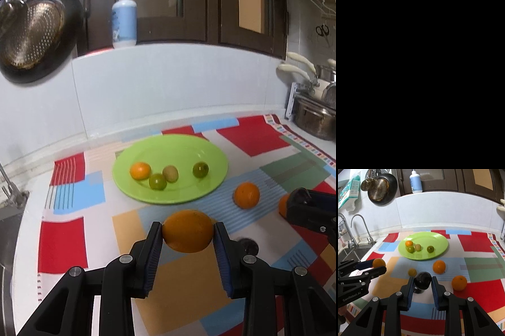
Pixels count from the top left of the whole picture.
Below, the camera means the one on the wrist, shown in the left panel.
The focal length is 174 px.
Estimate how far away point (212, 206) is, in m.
0.27
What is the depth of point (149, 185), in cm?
27.5
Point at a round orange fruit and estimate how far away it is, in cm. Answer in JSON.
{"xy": [188, 231], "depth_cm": 10.7}
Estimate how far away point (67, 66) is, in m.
0.24
